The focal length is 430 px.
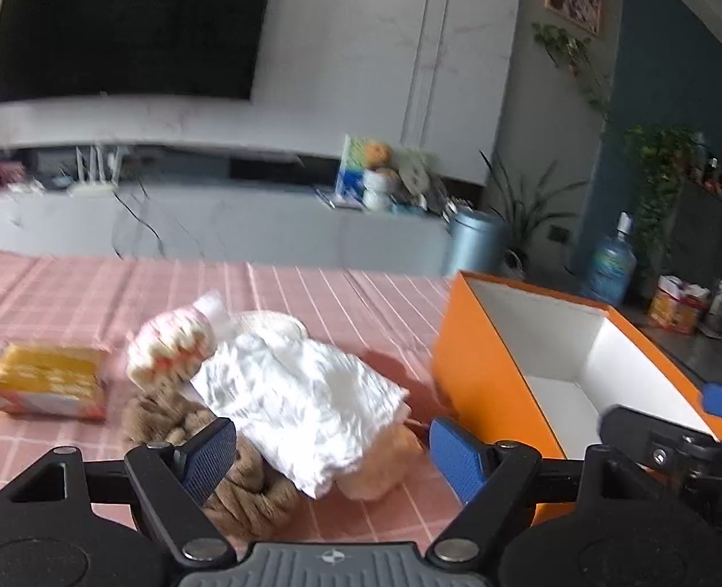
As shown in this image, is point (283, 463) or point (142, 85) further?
point (142, 85)

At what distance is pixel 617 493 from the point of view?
0.254 feet

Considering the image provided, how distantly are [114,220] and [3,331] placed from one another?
1.23 meters

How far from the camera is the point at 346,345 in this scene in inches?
17.74

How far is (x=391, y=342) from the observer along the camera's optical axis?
46.8cm

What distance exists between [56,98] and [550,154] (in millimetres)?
2382

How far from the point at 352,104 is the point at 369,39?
12.12 inches

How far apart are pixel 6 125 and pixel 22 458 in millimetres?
1884

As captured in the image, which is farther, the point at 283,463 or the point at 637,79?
the point at 637,79

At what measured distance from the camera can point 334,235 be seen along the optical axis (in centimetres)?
173.6

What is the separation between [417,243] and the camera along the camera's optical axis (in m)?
1.83

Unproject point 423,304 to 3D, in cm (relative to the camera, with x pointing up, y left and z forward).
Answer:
(-1.4, -8.2, 56.1)

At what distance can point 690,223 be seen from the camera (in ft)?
6.98

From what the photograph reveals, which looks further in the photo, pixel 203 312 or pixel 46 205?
pixel 46 205

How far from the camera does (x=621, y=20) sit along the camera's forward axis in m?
1.70

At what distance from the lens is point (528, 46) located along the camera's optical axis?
1.75 meters

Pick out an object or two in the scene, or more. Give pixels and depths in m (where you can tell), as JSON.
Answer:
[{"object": "open orange box", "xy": [484, 376]}, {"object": "white crinkled pack", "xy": [301, 392]}, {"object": "yellow packet", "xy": [49, 378], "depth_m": 0.280}]

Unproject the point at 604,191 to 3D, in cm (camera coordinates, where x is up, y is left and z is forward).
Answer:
(62.1, -144.2, 219.9)
